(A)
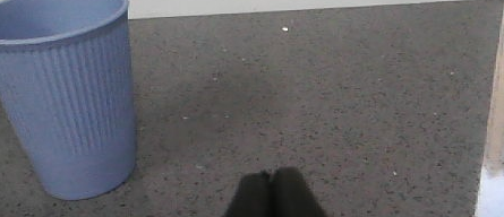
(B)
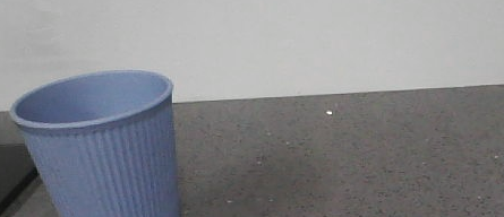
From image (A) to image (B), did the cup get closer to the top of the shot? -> no
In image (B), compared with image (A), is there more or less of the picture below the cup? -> less
